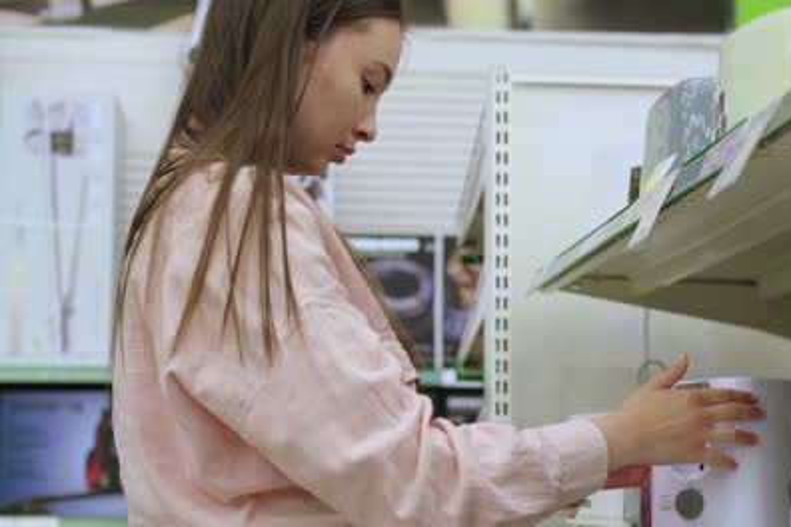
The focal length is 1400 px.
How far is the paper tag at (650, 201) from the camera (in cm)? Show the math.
Opposite edges: (675, 153), (628, 248)
True size ≈ 10.4 cm
Apparent size = √((675 - 628)² + (248 - 153)²) = 106 px
Distance = focal length × true size / apparent size = 1400 × 10.4 / 106 = 137.4 cm
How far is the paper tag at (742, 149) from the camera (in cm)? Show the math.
Opposite edges: (781, 97), (706, 197)
True size ≈ 9.7 cm
Apparent size = √((781 - 706)² + (197 - 97)²) = 125 px
Distance = focal length × true size / apparent size = 1400 × 9.7 / 125 = 108.6 cm
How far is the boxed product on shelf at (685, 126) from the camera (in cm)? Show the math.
Opposite edges: (686, 79), (677, 189)
True size ≈ 14.5 cm
Apparent size = √((686 - 677)² + (189 - 79)²) = 110 px
Distance = focal length × true size / apparent size = 1400 × 14.5 / 110 = 184.5 cm
